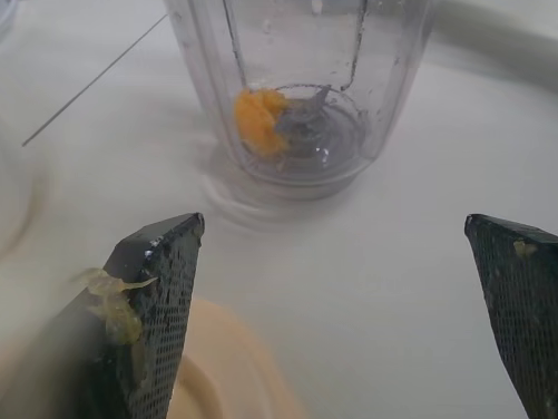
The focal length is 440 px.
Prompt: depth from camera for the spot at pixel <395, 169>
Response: 25.9 centimetres

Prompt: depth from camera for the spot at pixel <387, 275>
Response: 21.8 centimetres

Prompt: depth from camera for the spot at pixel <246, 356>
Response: 19.2 centimetres

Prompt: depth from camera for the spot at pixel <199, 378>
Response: 17.8 centimetres

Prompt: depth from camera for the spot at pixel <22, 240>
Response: 24.4 centimetres

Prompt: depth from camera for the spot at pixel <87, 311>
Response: 6.2 centimetres

